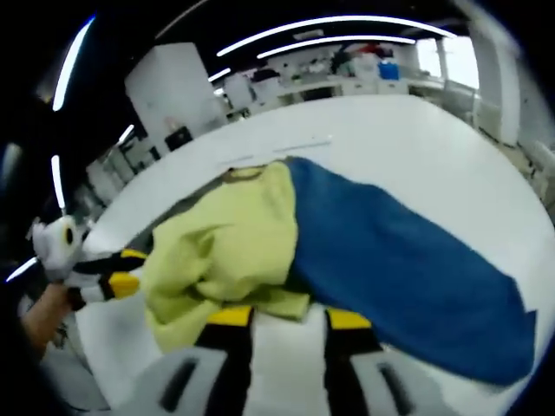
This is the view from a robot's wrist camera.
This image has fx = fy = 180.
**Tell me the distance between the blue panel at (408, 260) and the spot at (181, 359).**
The real-world distance between the blue panel at (408, 260) and the spot at (181, 359) is approximately 164 millimeters.

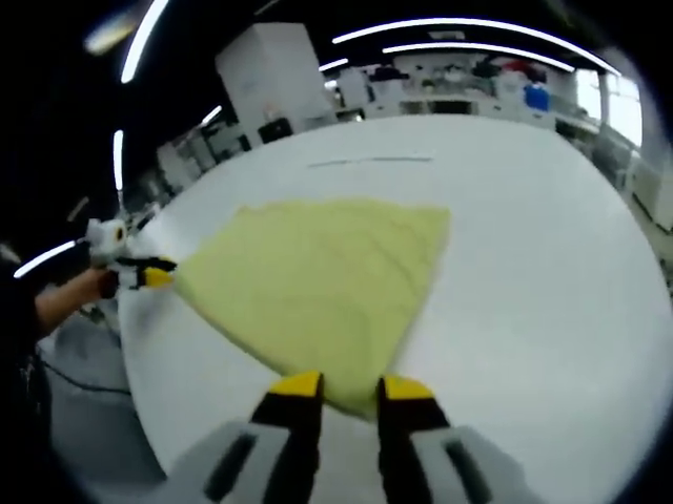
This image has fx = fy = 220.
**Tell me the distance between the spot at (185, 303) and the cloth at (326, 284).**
The real-world distance between the spot at (185, 303) and the cloth at (326, 284) is approximately 211 millimeters.

